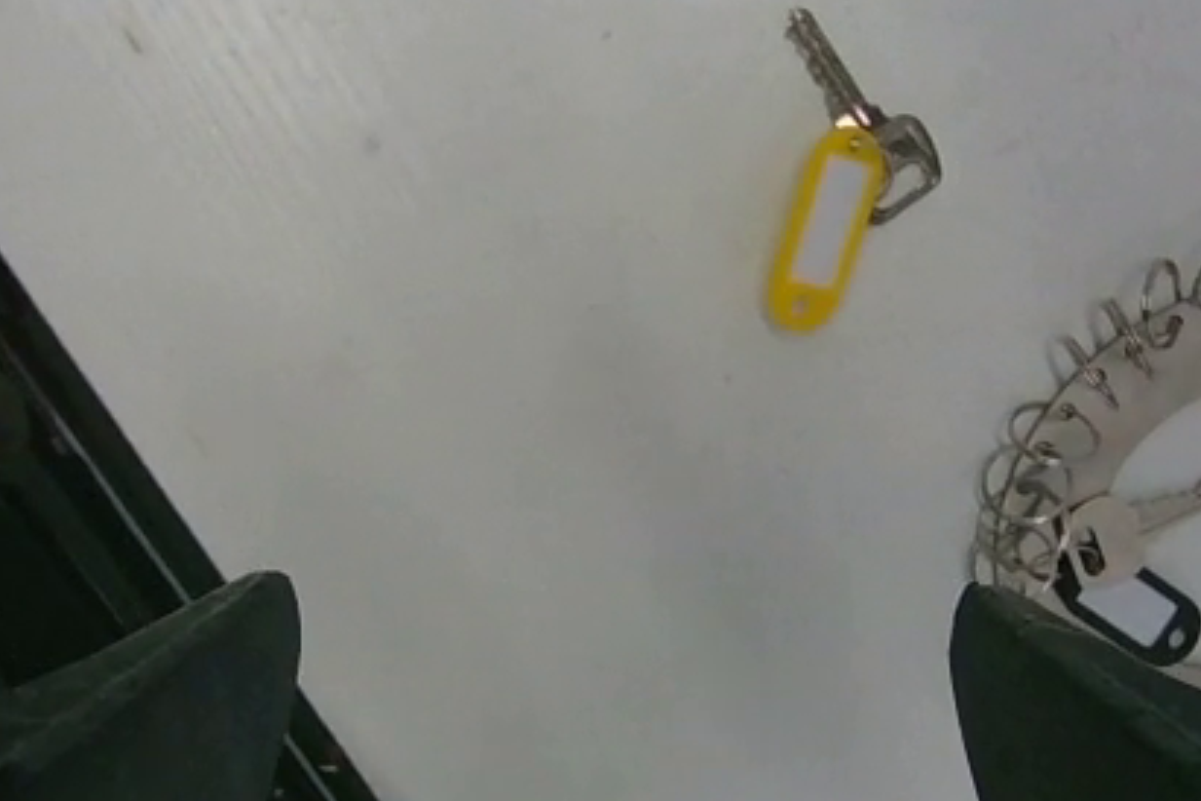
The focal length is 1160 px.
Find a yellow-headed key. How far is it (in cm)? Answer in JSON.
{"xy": [843, 179], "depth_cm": 26.8}
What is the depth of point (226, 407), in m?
0.29
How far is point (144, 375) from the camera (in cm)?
28.8
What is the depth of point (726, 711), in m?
0.33
